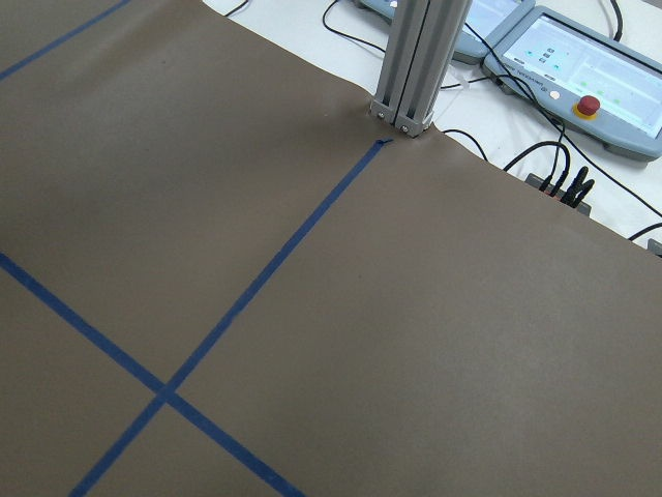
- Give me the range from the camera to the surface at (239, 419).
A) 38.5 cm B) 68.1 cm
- A
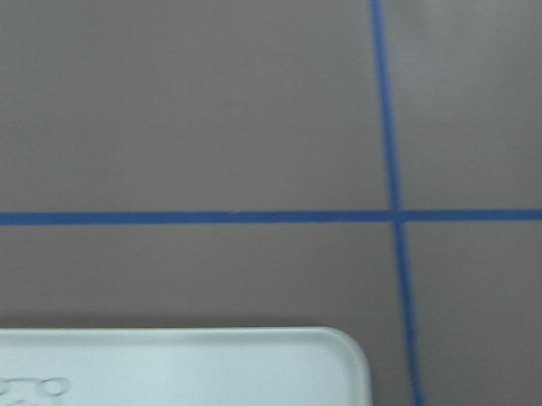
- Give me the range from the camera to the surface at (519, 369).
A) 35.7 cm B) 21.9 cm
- A
